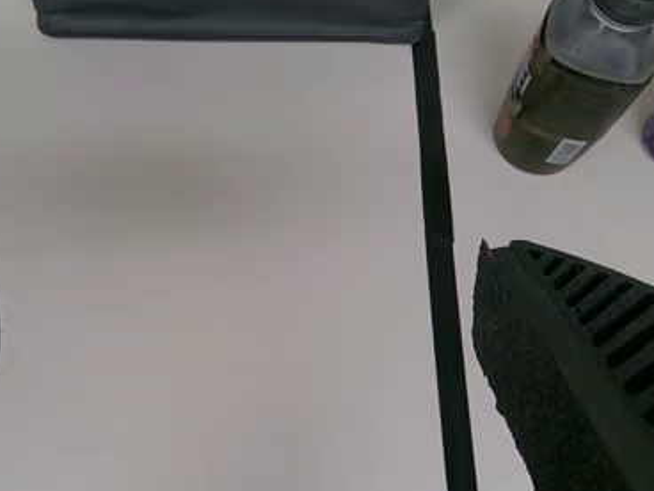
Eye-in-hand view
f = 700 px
(1) I need to know: is the bottle at (582,66) over 95 centimetres from the camera? True or false?
Solution: false
(2) In this picture, how far from the camera is the black strip at (443,274) in cm? Round it. Don't use digits.
Solution: forty-seven centimetres
(3) Estimate the camera's range to the point at (303,450). Report lengths in cm. Round it. Don't use digits.
Solution: forty-two centimetres
(4) Depth of the point at (436,139) from the viewer in cm? Round it. Don't use digits.
Solution: fifty-one centimetres
(5) In three-dimensional space, how far apart are the point at (159,88) and the black strip at (443,274) in cm? Round it. Don't use digits.
Solution: twenty-five centimetres
(6) Estimate how far from the lens the point at (91,458) is. Report lengths in cm. Round it. Don't use digits.
Solution: forty-one centimetres
(7) Quick one: depth of the point at (319,104) in cm? Round it. Don't use digits.
Solution: fifty-one centimetres
(8) Please estimate how far the point at (319,104) lies from the bottle at (582,66). Report lengths in cm. Round it. Don't use digits.
Solution: nineteen centimetres
